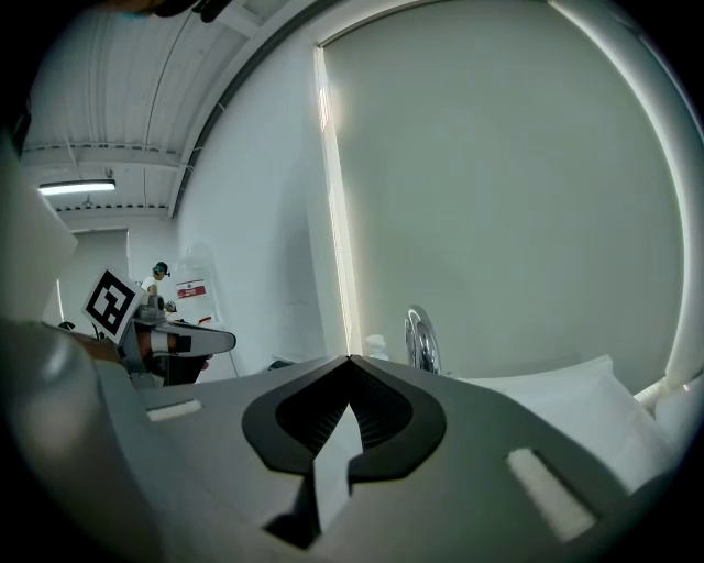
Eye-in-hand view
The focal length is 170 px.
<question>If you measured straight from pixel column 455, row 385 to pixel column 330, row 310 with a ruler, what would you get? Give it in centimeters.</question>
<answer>Approximately 44.4 cm.</answer>
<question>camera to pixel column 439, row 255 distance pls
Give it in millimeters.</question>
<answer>Approximately 405 mm.</answer>
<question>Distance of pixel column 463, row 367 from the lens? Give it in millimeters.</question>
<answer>Approximately 388 mm.</answer>
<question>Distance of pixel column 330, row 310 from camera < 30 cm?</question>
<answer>No.</answer>
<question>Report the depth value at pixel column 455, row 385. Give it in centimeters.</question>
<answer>Approximately 6.4 cm.</answer>
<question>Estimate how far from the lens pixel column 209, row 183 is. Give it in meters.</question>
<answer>Approximately 0.930 m.</answer>
